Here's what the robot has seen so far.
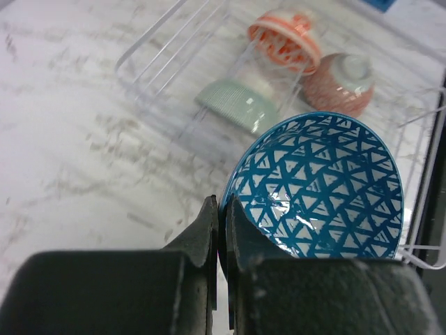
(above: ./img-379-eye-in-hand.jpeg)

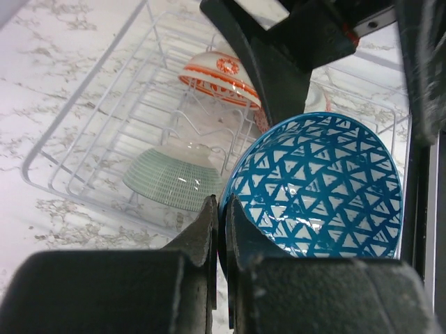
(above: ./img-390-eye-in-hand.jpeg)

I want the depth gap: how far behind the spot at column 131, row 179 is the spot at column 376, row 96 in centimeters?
around 21.4 cm
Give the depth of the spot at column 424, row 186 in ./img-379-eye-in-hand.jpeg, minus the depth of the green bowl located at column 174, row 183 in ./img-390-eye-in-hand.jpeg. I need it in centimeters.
19.4 cm
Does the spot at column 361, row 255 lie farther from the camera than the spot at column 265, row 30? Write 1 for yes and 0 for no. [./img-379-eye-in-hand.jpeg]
0
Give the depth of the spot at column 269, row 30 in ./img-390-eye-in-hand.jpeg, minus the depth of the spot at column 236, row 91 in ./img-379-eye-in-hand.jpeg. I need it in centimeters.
-9.4 cm
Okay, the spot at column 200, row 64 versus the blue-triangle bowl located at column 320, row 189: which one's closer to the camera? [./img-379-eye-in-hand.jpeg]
the blue-triangle bowl located at column 320, row 189
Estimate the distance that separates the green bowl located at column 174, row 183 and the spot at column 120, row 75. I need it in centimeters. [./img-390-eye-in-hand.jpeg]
around 27.8 cm
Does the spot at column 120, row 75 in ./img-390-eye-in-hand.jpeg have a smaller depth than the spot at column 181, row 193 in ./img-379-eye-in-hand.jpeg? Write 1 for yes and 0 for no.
0
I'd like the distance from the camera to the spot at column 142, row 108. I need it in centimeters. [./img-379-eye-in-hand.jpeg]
around 39.6 cm
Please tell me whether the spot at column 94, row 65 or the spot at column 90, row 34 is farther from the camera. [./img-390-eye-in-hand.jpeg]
the spot at column 90, row 34
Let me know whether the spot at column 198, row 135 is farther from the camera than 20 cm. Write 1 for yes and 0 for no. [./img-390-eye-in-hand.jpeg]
1
